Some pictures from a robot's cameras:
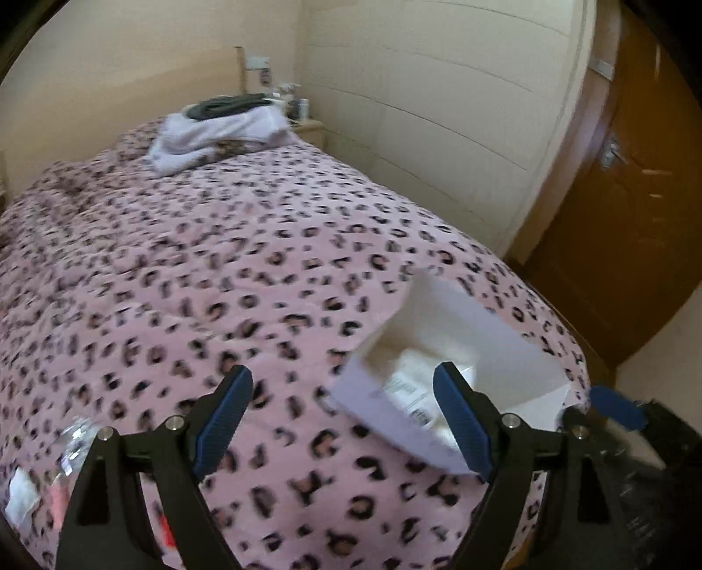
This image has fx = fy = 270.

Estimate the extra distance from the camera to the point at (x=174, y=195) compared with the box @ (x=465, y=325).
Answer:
380 mm.
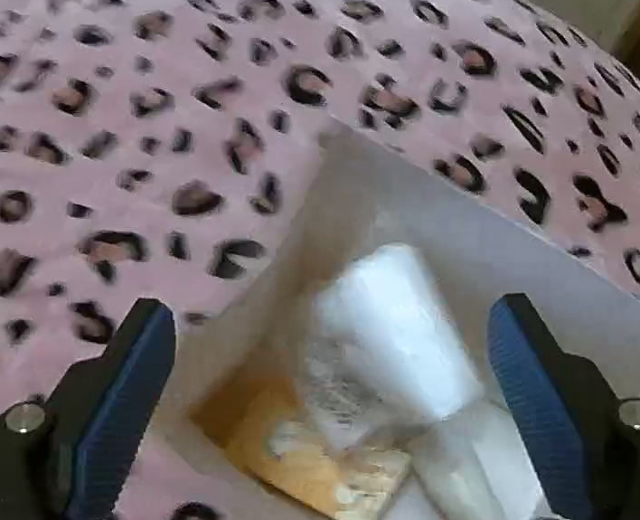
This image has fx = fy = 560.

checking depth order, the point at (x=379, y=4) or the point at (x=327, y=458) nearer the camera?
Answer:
The point at (x=327, y=458).
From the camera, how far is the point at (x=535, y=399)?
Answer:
92 mm.
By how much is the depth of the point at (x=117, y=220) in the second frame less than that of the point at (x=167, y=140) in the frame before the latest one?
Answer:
298 mm.
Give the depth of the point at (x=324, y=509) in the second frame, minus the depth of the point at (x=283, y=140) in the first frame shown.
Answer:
-586 mm.
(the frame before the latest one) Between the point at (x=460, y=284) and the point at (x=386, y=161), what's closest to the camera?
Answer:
The point at (x=460, y=284).
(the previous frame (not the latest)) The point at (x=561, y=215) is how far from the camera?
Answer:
1000 mm.
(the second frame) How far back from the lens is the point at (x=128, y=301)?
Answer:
305 mm.
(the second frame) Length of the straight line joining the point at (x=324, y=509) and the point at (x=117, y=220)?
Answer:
207 mm.
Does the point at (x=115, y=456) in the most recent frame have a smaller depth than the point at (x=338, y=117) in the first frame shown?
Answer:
Yes.
